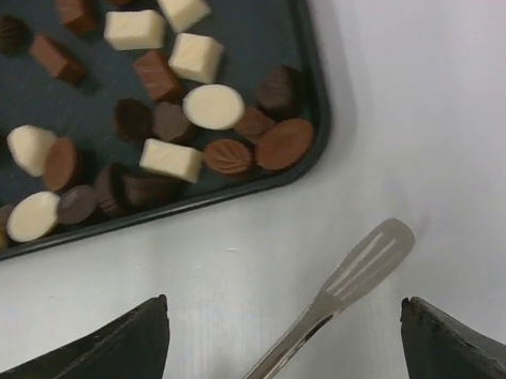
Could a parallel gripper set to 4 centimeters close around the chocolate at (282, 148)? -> Yes.
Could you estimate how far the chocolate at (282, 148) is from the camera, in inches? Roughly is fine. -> 11 inches.
